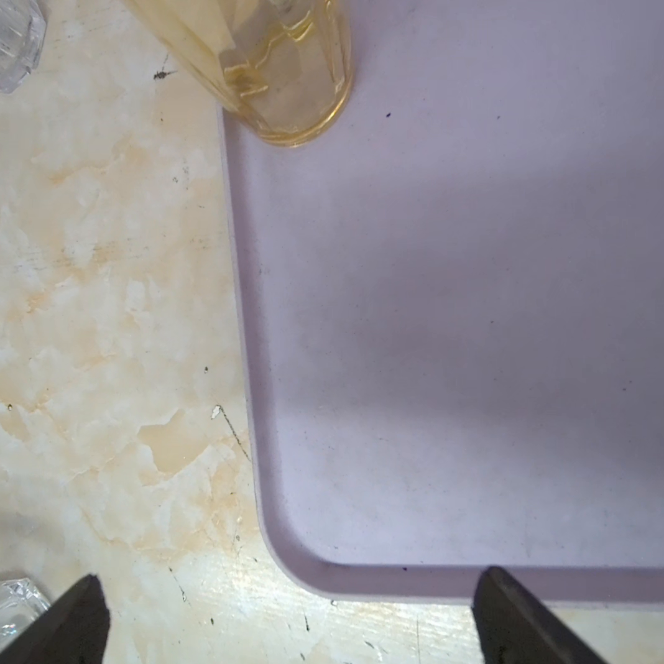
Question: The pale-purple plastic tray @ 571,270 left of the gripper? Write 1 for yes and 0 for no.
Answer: 0

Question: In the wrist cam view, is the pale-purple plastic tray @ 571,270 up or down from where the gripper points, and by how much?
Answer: Up: 0.040 meters.

